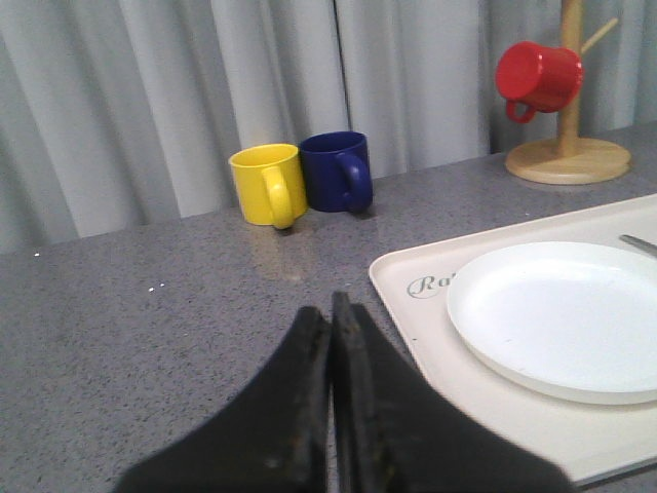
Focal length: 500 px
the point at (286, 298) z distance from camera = 18.9 in
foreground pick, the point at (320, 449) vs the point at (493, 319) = The point at (320, 449)
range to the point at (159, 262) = 23.2 in
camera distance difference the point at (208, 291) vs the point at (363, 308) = 15.7 in
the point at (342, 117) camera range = 26.8 in
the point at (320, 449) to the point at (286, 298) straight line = 15.9 in
